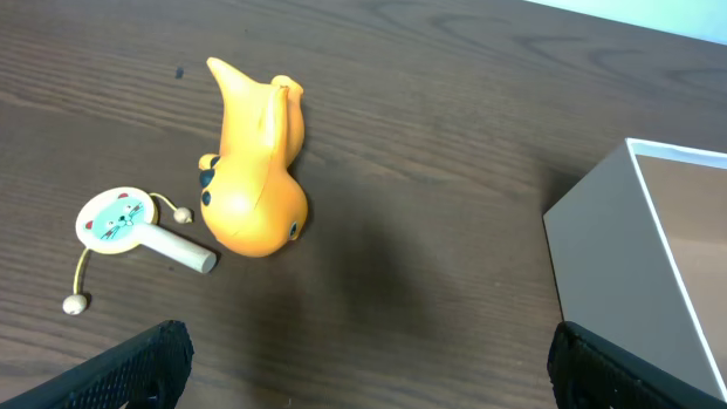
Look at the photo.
Please compare the spot at (x=36, y=87) and the spot at (x=101, y=280) and say which is nearer to the camera. spot at (x=101, y=280)
How far does the spot at (x=458, y=274) lie from the point of view of this shot? I need it in cm. Leave out the unit. 28.7
How far is the spot at (x=640, y=200) from where the picture was taken? I need it in cm. Leave out the unit. 21.6
What's the distance to the spot at (x=389, y=358) from the camera position? I need it in cm. Leave out the unit. 24.9
Need depth of the spot at (x=372, y=301) from the camera. I need it in cm. Leave out the unit. 26.7
depth of the spot at (x=441, y=263)
I need it in cm. Leave out the unit. 29.1
